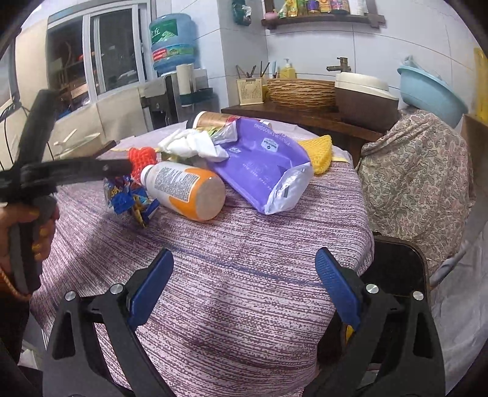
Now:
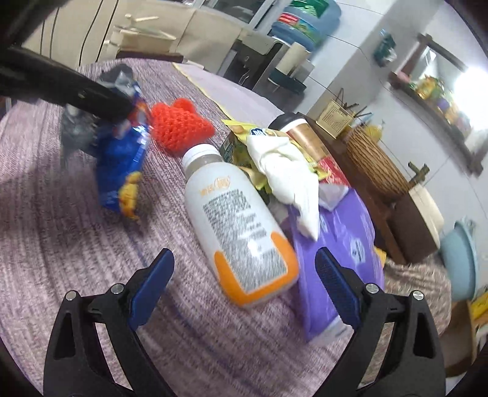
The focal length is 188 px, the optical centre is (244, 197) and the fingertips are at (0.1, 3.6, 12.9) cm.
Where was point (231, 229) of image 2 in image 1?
[166, 183]
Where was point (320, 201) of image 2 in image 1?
[222, 141]
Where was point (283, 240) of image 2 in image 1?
[196, 169]
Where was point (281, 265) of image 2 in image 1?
[194, 177]
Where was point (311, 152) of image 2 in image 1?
[216, 124]
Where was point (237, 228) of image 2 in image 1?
[168, 180]
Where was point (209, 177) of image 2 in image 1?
[151, 174]
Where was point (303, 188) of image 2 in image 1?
[193, 141]
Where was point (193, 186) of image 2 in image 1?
[147, 183]
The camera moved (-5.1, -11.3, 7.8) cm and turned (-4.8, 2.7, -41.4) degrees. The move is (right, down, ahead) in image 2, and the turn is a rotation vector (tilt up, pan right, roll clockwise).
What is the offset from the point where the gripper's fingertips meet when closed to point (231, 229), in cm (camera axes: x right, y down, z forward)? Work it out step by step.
In image 1: (166, 183)
Lens distortion: small
With the camera's turn undone = (166, 183) rotated by (4.8, -2.7, 41.4) degrees = (190, 115)
Parallax in y = 115 − 229 = -114 px
Pixels from centre = 115 − 197 = -82 px
Depth = (focal length × move down − pixels from centre × move ahead) / parallax = (188 × (-11.3) − (-82) × 7.8) / (-114) = (-2124.4 − (-639.6)) / (-114) = -1484.8 / (-114) = 13.0 cm
Right of the camera = (x − centre x) × depth / focal length = (231 − 244) × 13.0 / 188 = -0.9 cm
Down from the camera = (y − centre y) × depth / focal length = (229 − 197) × 13.0 / 188 = 2.2 cm
From the fingertips = (right, down, depth) − fingertips = (-0.9, 2.2, 13.0) − (0.1, 3.6, 12.9) = (-1.0, -1.4, 0.1) cm
Between the fingers? maybe
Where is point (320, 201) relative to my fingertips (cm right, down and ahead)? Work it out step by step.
In image 1: (222, 141)
Lens distortion: small
With the camera's turn undone = (222, 141) rotated by (4.8, -2.7, 41.4) degrees = (263, 121)
Parallax in y = 121 − 201 = -80 px
Pixels from centre = 121 − 197 = -76 px
Depth = (focal length × move down − pixels from centre × move ahead) / parallax = (188 × (-11.3) − (-76) × 7.8) / (-80) = (-2124.4 − (-592.8)) / (-80) = -1531.6 / (-80) = 19.1 cm
Right of the camera ≈ 8.2 cm
Down from the camera ≈ 0.4 cm
From the fingertips = (right, down, depth) − fingertips = (8.2, 0.4, 19.1) − (0.1, 3.6, 12.9) = (8.1, -3.2, 6.2) cm
Between the fingers? no
